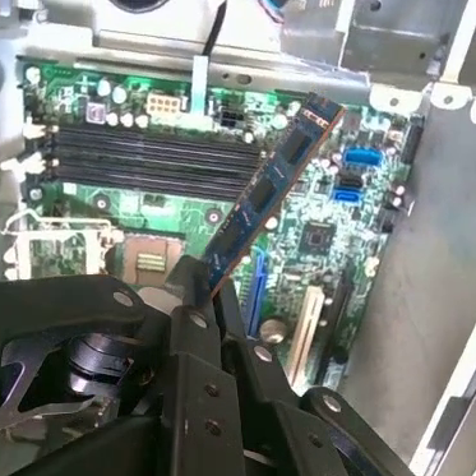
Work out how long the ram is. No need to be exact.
Roughly 6cm at its longest.
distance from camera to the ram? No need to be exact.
Roughly 14cm.
